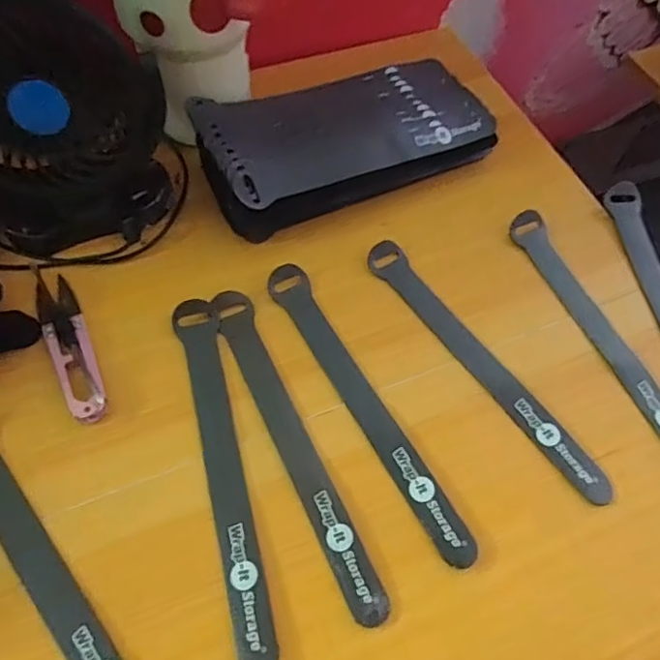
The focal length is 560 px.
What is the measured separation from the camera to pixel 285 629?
258 millimetres

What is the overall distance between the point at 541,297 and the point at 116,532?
0.930 ft

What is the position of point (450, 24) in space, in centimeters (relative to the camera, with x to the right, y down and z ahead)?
(10.6, -26.9, 49.0)

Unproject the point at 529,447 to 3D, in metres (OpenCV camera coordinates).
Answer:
(0.110, 0.065, 0.307)

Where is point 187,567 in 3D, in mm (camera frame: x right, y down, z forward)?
(-69, 115, 269)

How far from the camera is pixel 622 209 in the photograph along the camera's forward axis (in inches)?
15.40

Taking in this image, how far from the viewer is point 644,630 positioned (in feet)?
0.893

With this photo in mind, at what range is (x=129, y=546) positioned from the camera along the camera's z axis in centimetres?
27.3

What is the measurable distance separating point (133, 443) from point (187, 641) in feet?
0.334

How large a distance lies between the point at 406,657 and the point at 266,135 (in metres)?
0.308

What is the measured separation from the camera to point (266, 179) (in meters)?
0.347

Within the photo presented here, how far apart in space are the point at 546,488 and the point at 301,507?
0.131m

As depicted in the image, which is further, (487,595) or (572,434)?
(572,434)

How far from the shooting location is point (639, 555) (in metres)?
0.286

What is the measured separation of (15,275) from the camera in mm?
339

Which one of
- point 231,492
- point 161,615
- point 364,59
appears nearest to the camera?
point 161,615

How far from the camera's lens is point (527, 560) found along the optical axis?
0.281 metres

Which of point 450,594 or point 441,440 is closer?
point 450,594

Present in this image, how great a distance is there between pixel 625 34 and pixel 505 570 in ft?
1.886

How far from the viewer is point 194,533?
0.905 ft

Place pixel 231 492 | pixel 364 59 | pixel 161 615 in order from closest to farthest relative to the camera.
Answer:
pixel 161 615 → pixel 231 492 → pixel 364 59

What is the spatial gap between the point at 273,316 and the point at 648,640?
258 millimetres

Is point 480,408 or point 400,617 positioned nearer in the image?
point 400,617
